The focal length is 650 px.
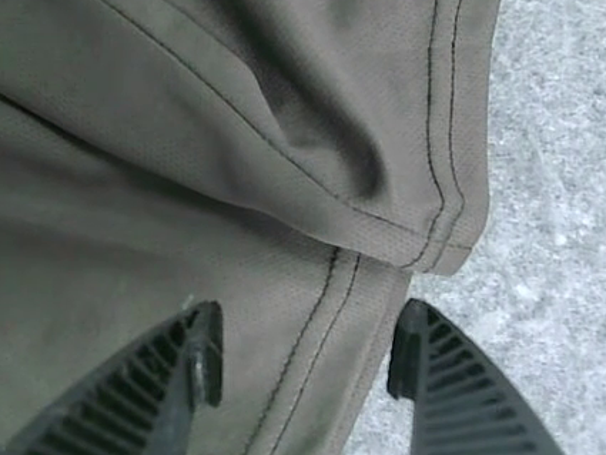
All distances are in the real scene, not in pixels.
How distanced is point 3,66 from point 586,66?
157 mm

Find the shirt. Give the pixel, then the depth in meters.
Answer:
[119,77], 0.158 meters

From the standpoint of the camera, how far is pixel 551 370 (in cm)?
17.8

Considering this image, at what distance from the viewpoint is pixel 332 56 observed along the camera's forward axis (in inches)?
6.61

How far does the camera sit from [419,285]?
0.177 metres

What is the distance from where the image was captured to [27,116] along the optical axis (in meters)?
0.158

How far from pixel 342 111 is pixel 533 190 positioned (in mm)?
60

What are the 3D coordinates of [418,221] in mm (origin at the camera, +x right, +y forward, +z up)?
(30, 168, 2)

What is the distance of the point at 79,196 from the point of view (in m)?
0.154

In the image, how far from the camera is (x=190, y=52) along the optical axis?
165 mm

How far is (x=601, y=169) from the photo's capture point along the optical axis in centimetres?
18.4

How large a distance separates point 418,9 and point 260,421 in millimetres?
119

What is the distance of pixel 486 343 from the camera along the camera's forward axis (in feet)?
0.581

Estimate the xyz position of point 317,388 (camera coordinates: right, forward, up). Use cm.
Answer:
(0.4, 16.8, -4.1)

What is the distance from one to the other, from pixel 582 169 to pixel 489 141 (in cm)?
2.7
